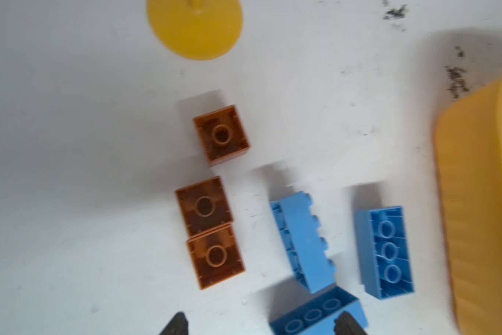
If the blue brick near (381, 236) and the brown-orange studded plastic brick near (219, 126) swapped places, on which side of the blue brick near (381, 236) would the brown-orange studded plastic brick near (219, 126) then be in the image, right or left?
right

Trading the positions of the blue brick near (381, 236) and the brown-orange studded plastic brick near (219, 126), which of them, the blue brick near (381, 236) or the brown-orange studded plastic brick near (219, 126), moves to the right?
the brown-orange studded plastic brick

